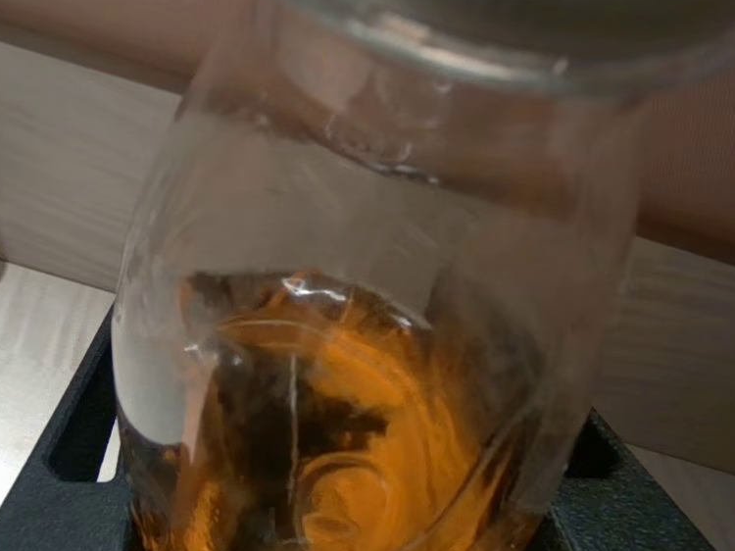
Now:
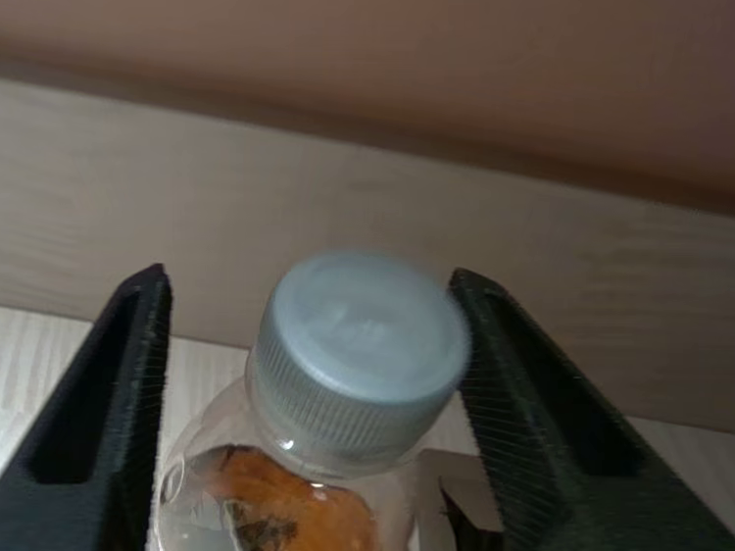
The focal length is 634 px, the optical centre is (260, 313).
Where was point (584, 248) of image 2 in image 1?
[609, 282]
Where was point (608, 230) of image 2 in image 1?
[631, 268]
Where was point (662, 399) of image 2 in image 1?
[662, 431]
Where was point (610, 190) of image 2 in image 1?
[636, 233]
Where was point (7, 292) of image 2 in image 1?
[81, 269]
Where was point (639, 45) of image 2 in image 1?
[675, 111]
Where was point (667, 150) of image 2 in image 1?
[689, 204]
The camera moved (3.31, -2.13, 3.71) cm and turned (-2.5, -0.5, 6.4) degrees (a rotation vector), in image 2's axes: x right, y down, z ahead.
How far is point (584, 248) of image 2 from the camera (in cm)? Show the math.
In image 1: (609, 282)
Lens distortion: small
Corrected for the turn = (609, 282) rotated by (2.5, 0.5, -6.4) degrees = (611, 215)
Shift in y = 215 - 248 = -33 px
Pixels from centre = 215 - 313 = -98 px
Depth = (focal length * move down - pixels from centre * move ahead) / shift = (634 * (-2.13) - (-98) * 3.71) / (-33) = (-1350.42 - (-363.58)) / (-33) = -986.84 / (-33) = 29.9 cm
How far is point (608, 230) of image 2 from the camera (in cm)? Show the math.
In image 1: (631, 268)
Lens distortion: small
Corrected for the turn = (631, 268) rotated by (2.5, 0.5, -6.4) degrees = (632, 198)
Shift in y = 198 - 230 = -32 px
Pixels from centre = 198 - 313 = -115 px
Depth = (focal length * move down - pixels from centre * move ahead) / shift = (634 * (-2.13) - (-115) * 3.71) / (-32) = (-1350.42 - (-426.65)) / (-32) = -923.77 / (-32) = 28.9 cm
